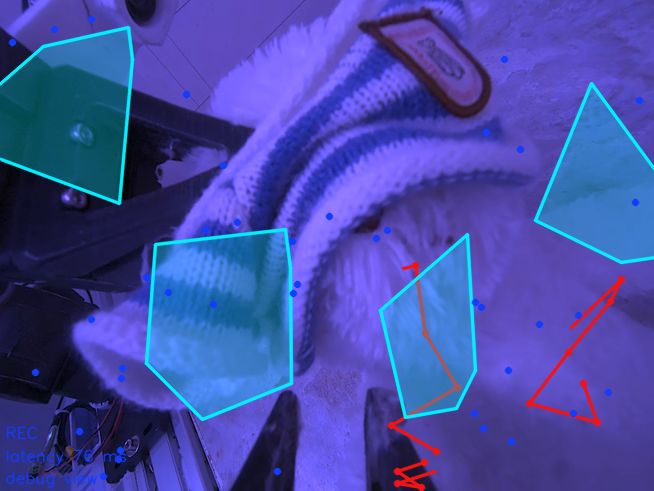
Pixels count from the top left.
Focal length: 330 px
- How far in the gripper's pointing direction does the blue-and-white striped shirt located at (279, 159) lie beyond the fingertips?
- 1 cm
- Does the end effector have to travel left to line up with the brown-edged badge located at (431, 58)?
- no
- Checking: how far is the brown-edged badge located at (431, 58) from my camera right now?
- 8 cm
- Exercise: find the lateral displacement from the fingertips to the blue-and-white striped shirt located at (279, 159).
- left: 1 cm
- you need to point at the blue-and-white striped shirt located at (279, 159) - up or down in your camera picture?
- up
